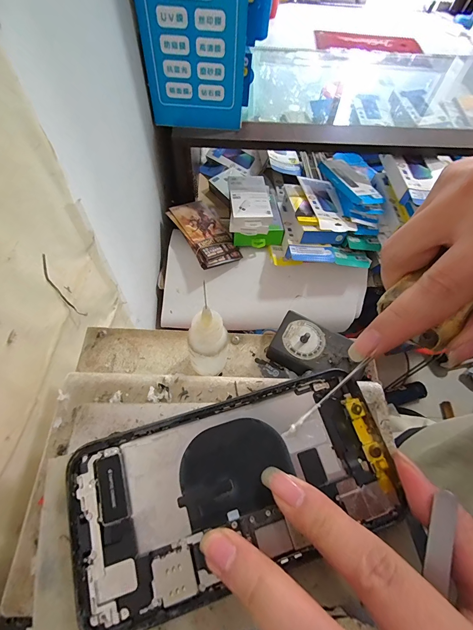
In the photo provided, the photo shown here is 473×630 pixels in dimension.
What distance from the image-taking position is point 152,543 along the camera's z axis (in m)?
0.135

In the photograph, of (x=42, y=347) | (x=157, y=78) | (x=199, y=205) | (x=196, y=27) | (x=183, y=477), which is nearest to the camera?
(x=183, y=477)

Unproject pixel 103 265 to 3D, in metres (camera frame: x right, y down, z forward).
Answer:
(-0.222, -0.083, 0.508)

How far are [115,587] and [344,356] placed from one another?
0.770 feet

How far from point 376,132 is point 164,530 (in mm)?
1013

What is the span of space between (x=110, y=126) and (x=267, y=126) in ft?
1.278

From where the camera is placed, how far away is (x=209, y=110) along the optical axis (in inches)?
28.81

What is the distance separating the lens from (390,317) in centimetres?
14.8

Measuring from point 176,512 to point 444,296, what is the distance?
0.157 meters

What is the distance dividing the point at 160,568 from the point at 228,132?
862 mm

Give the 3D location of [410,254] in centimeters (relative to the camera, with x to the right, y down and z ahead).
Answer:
(9.5, -3.3, 16.6)

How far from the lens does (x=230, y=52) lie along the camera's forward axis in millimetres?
640

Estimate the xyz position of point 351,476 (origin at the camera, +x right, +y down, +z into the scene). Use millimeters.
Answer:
(56, 79, 148)

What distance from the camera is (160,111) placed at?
2.408 feet

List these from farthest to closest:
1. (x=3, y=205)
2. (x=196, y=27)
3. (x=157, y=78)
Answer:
1. (x=157, y=78)
2. (x=196, y=27)
3. (x=3, y=205)

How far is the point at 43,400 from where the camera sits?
1.137ft

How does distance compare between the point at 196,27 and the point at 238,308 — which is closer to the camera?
the point at 196,27

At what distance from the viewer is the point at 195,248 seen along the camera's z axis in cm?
83.9

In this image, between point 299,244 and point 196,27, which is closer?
point 196,27

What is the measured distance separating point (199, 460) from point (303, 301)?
78.2 cm

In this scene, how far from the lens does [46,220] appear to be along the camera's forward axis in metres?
0.345

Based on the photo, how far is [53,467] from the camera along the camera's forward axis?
0.148 metres
